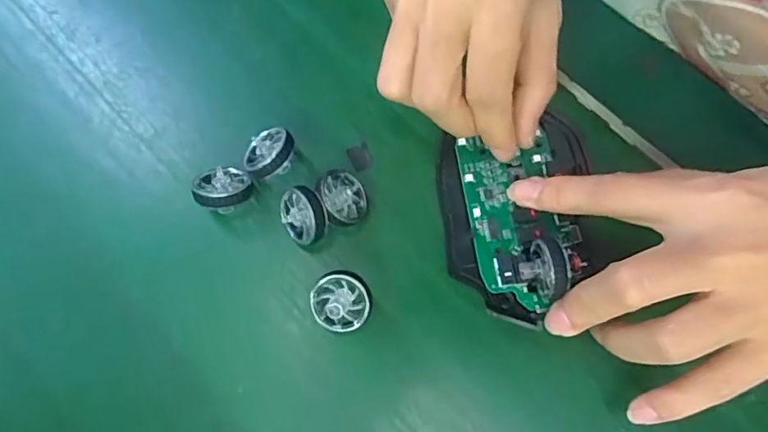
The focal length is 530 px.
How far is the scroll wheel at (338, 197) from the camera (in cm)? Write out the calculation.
Endpoints: (330, 170), (357, 223)
True size ≈ 2.7 cm
Size in pixels = sqrt((357 - 330)^2 + (223 - 170)^2) = 59 px
Depth = focal length * true size / size in pixels = 530 * 2.7 / 59 = 24.3 cm
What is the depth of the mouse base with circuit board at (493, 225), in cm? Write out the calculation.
Endpoints: (542, 116), (542, 327)
True size ≈ 9.6 cm
Size in pixels = 327 - 116 = 211 px
Depth = focal length * true size / size in pixels = 530 * 9.6 / 211 = 24.1 cm
